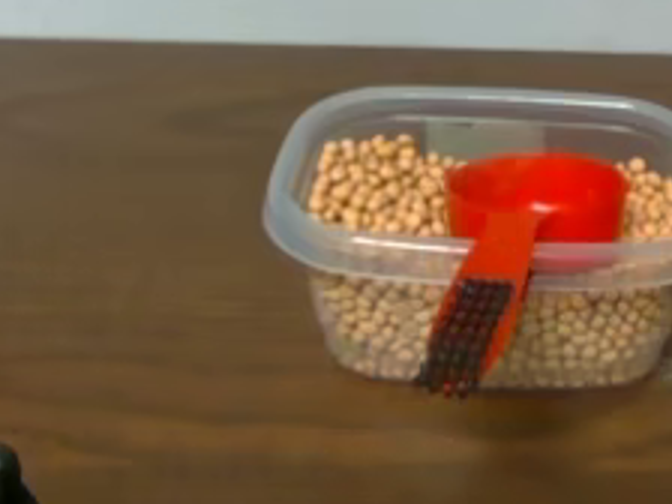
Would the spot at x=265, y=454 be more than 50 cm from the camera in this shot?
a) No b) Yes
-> a
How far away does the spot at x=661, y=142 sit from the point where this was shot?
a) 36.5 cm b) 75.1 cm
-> a
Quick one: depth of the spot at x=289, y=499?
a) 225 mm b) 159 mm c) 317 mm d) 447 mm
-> c
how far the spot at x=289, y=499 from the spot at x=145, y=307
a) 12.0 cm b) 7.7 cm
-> a
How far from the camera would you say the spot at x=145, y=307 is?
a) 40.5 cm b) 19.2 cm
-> a
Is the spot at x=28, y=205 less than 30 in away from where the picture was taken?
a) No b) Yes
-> b
